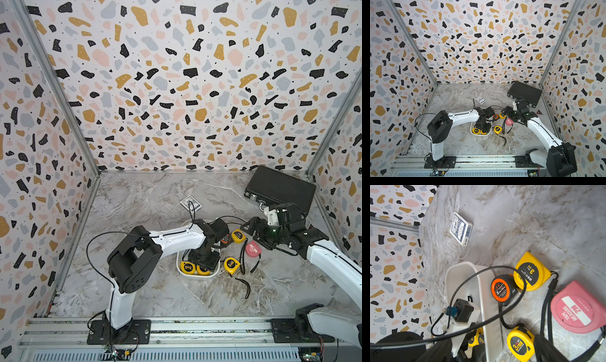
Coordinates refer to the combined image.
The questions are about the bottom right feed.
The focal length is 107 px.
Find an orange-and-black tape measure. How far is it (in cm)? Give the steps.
Position in the image: (500, 289)
Endpoints: (494, 277), (513, 297)
Size in pixels = √((513 − 494)² + (297 − 277)²) = 28 px
Physical size ≈ 5.2 cm
Depth = focal length × physical size ÷ size in pixels = 107 × 5.2 ÷ 28 = 19.9 cm
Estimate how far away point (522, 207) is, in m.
0.21
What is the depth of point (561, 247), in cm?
16.9
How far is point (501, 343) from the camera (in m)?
0.27
